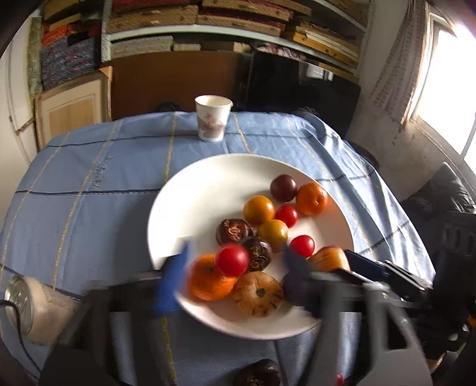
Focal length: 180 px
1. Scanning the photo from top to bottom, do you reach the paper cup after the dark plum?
no
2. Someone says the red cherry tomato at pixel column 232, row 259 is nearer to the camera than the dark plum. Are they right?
yes
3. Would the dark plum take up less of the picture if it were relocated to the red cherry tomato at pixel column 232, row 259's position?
no
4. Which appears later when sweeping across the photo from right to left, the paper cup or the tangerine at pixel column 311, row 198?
the paper cup
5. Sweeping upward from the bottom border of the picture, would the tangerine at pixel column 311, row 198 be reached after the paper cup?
no
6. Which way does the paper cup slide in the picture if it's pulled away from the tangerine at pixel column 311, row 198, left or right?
left
